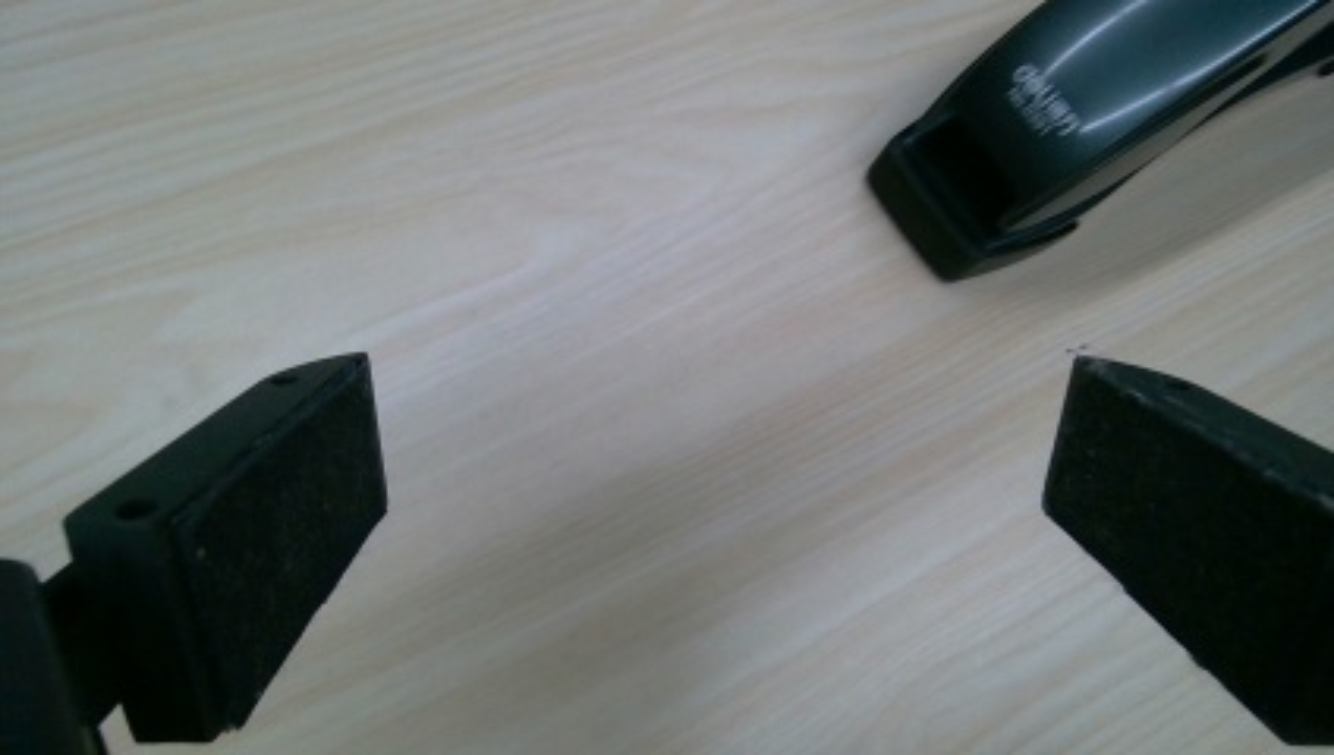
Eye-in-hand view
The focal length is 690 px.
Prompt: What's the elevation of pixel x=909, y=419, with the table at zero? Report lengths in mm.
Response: Around 0 mm

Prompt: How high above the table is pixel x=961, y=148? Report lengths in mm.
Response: Around 25 mm

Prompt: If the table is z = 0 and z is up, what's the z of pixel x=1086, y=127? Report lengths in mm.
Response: Around 50 mm

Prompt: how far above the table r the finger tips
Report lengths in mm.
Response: Around 72 mm

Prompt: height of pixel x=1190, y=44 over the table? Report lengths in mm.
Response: Around 60 mm

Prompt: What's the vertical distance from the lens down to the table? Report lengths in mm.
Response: Around 177 mm

